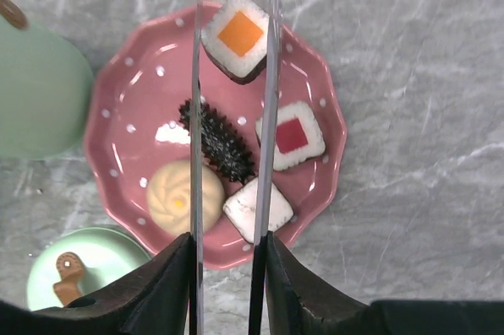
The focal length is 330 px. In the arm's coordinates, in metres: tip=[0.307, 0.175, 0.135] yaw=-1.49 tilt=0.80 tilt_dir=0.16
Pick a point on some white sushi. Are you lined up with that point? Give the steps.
White sushi: at (239, 207)
Spot straight below the gripper: (244, 216)
Offset right in the picture ≈ -0.004 m
Offset up in the picture ≈ 0.006 m
Picture right, in the arm's axes = (cos(yaw), sin(yaw)) = (cos(-1.49), sin(-1.49)) = (0.081, -0.997)
Picture up, in the arm's axes = (-sin(yaw), cos(yaw)) = (0.997, 0.081)
Move = offset right × picture right + offset up × picture up = -0.004 × (0.081, -0.997) + 0.006 × (0.997, 0.081) = (0.006, 0.004) m
Goal = tip + move = (0.307, 0.175) + (0.006, 0.004) = (0.313, 0.179) m
Length of the move = √(0.006² + 0.004²) = 0.007 m
Lined up (within 0.02 m)? 0.007 < 0.02, so yes
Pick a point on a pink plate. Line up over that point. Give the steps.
Pink plate: at (134, 135)
Spot straight below the gripper: (244, 216)
Offset right in the picture ≈ -0.089 m
Offset up in the picture ≈ 0.062 m
Picture right, in the arm's axes = (cos(yaw), sin(yaw)) = (cos(-1.49), sin(-1.49)) = (0.081, -0.997)
Picture up, in the arm's axes = (-sin(yaw), cos(yaw)) = (0.997, 0.081)
Move = offset right × picture right + offset up × picture up = -0.089 × (0.081, -0.997) + 0.062 × (0.997, 0.081) = (0.055, 0.094) m
Goal = tip + move = (0.307, 0.175) + (0.055, 0.094) = (0.362, 0.269) m
Length of the move = √(0.055² + 0.094²) = 0.109 m
Lined up to begin with (within 0.02 m)? 0.109 ≥ 0.02, so no
